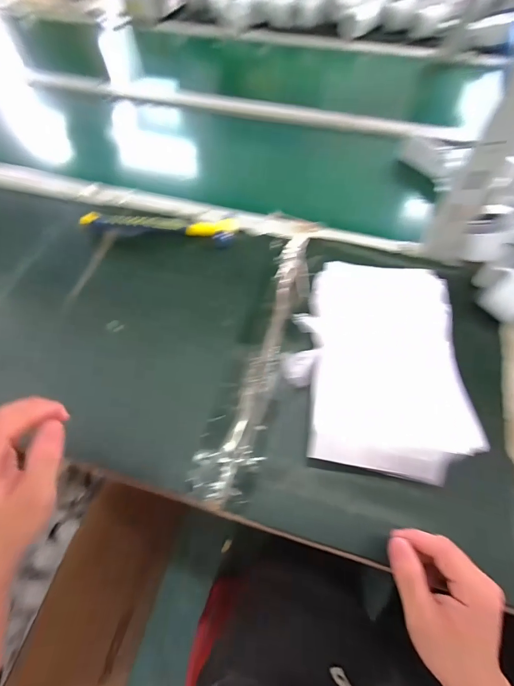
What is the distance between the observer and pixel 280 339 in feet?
1.519

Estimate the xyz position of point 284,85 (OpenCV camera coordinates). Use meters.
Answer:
(0.102, -0.949, 1.278)

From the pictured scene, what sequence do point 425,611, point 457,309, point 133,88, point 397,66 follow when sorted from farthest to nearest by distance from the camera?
point 133,88
point 397,66
point 457,309
point 425,611

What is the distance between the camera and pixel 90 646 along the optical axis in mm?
628

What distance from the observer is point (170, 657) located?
0.900 metres

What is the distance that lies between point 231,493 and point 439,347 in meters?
0.291

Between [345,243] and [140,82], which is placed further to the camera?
[140,82]

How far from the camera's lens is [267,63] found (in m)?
1.235

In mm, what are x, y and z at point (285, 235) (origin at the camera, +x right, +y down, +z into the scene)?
(47, -174, 561)

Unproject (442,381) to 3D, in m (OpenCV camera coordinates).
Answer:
(0.212, 0.044, 0.396)

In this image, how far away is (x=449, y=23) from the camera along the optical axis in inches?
33.25

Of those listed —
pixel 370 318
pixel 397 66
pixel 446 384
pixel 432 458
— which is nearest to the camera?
pixel 432 458

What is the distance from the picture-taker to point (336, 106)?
1.122 meters

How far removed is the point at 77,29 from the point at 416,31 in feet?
4.329

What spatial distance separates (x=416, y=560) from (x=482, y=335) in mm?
326

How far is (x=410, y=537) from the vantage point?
0.305 meters

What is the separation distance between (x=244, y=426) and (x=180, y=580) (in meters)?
0.844

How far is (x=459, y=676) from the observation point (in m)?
0.264

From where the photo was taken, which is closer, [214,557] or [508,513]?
[508,513]

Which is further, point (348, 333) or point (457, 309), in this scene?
point (457, 309)

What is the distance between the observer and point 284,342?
45.9cm

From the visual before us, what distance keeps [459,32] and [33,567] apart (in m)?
1.545

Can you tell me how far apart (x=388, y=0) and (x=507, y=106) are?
80.3 centimetres
